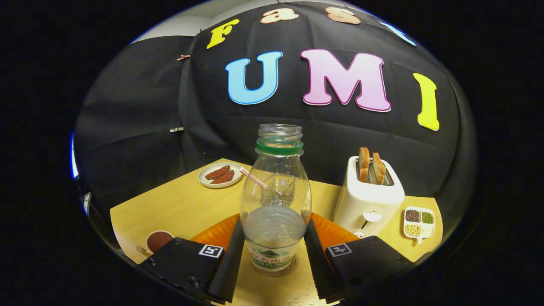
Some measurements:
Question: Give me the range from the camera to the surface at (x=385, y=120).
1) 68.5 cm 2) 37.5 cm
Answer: 2

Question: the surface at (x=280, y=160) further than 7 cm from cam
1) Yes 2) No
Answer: 1

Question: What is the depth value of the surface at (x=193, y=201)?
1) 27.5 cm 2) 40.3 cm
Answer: 2

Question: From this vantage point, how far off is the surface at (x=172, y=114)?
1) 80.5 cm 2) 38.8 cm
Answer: 1

